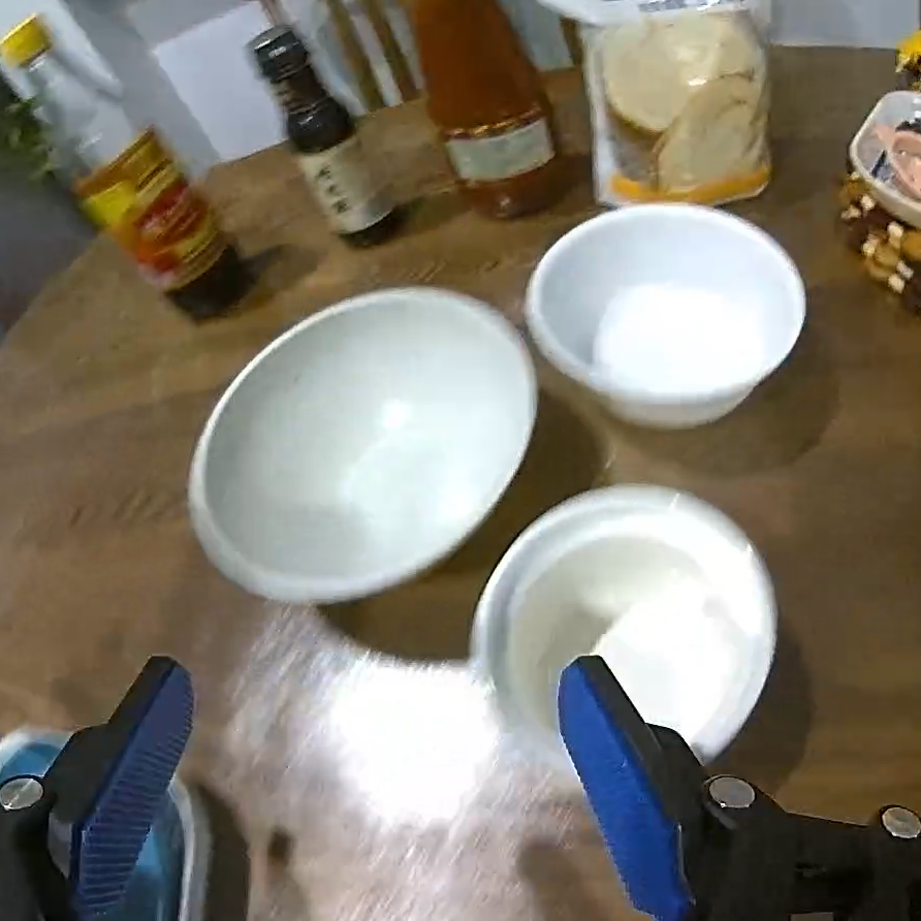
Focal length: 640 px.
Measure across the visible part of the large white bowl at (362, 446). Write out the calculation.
Real size ≈ 14.4 cm
Opposite edges: (230, 577), (495, 312)
Apparent size = √((495 - 230)² + (577 - 312)²) = 375 px
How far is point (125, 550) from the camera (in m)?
0.337
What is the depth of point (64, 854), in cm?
6.6
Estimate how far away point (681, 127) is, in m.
0.258
